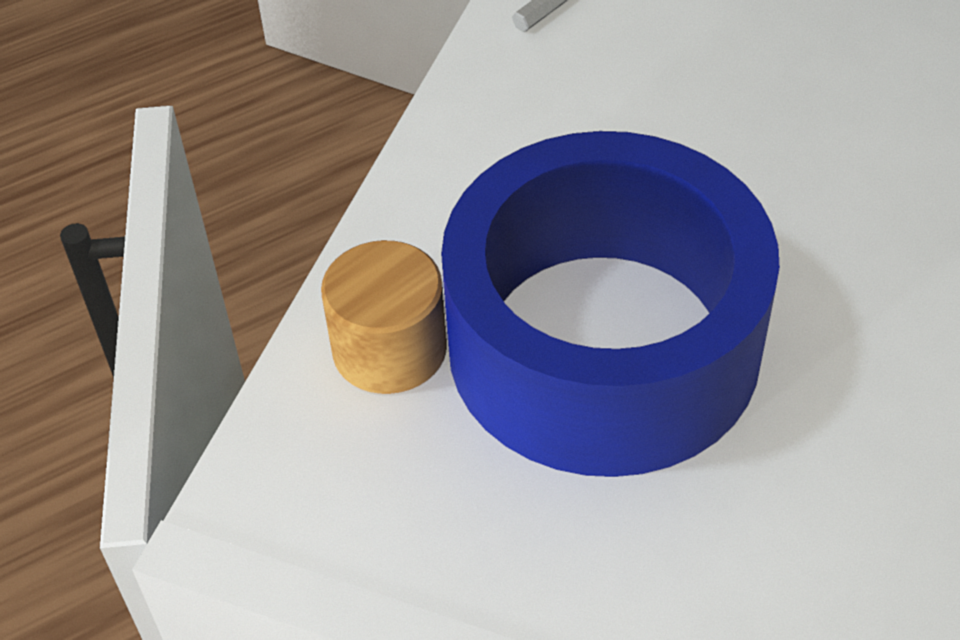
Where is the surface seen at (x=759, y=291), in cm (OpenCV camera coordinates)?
(8.3, -0.8, 43.8)

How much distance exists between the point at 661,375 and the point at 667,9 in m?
0.22

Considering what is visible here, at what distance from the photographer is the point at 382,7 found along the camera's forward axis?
31.85 inches

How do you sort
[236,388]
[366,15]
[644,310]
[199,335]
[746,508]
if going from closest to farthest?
[746,508] → [644,310] → [199,335] → [236,388] → [366,15]

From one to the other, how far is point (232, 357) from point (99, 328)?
0.07 metres

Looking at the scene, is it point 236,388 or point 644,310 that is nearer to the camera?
point 644,310

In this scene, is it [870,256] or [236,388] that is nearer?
[870,256]

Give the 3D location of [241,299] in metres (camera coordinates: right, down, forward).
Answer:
(-0.123, -0.011, 0.762)

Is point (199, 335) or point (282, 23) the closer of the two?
point (199, 335)

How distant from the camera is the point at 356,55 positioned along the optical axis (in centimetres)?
84.9

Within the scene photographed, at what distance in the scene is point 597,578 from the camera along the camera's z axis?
1.425ft

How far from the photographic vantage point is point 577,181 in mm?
480

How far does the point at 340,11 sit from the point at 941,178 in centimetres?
40.4

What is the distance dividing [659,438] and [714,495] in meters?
0.03

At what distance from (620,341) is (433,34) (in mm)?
363

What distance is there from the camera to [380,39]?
829 mm

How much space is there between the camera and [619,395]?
1.384ft

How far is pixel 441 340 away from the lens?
18.70 inches

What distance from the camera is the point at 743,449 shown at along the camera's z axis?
1.512 feet

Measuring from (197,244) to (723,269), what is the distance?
0.760ft

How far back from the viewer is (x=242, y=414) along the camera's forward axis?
475 millimetres

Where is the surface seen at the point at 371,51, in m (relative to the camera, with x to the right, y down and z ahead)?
(-0.062, -0.153, 0.840)

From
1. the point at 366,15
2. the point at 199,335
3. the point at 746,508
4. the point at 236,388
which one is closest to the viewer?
the point at 746,508
